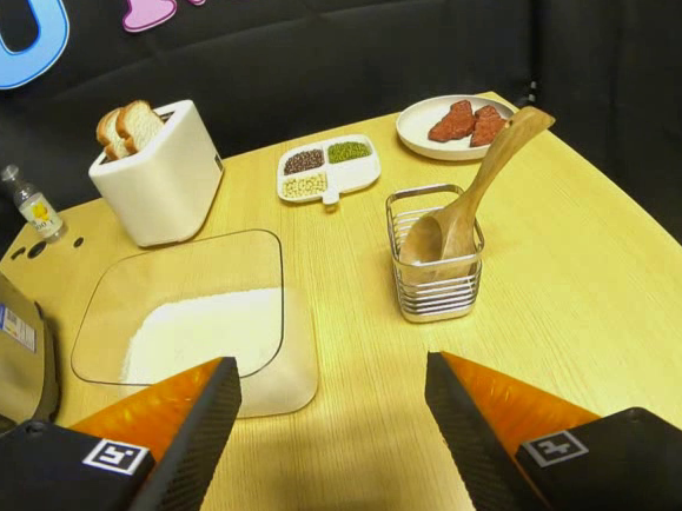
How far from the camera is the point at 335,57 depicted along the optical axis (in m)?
0.689

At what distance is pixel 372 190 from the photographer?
1.719ft

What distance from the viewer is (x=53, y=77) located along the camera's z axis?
518 millimetres

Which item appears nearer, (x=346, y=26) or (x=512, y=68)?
(x=346, y=26)

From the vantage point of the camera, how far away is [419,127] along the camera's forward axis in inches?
23.98

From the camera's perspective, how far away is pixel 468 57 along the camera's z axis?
0.766 metres

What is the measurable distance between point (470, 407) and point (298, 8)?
30.83 inches

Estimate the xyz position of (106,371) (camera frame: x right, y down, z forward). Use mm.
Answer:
(-231, 144, 313)

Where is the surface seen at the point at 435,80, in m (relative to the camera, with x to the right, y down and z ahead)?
(0.233, -0.466, 0.793)

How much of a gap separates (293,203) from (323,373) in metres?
0.301

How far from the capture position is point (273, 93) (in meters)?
0.713

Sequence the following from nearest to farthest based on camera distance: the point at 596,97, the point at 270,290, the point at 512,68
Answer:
the point at 270,290
the point at 596,97
the point at 512,68

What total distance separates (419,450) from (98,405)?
0.357 meters

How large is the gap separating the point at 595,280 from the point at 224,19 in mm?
773

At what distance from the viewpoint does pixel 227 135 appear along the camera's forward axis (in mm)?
751

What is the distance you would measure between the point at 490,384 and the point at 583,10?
0.953 meters

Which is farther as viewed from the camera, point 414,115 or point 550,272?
point 414,115

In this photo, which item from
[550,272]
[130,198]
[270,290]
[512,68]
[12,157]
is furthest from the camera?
[512,68]

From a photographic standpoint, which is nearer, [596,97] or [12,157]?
[12,157]

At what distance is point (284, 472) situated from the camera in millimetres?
272

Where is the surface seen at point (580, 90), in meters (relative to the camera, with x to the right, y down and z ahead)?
(0.607, -0.434, 0.713)

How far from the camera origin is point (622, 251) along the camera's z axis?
13.28 inches

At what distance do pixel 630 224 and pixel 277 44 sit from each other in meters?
0.712
